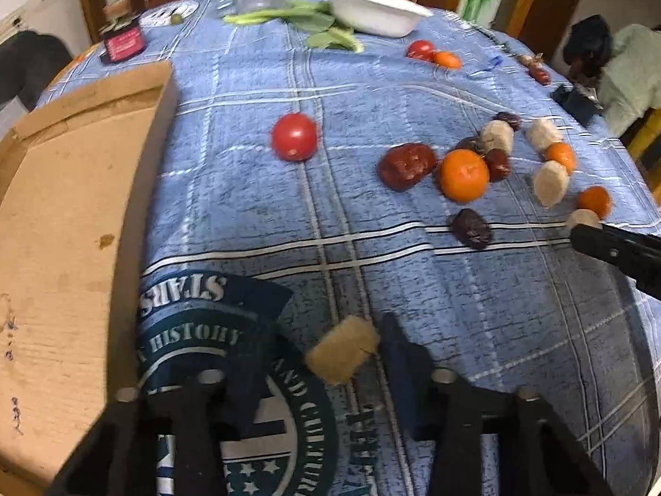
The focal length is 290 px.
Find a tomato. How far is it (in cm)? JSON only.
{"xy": [293, 133], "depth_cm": 15.9}
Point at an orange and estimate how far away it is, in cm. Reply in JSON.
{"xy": [464, 174], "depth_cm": 15.7}
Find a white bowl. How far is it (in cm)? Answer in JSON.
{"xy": [372, 11], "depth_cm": 26.4}
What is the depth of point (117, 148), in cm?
16.9
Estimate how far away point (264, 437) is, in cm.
10.0
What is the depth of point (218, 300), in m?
0.128
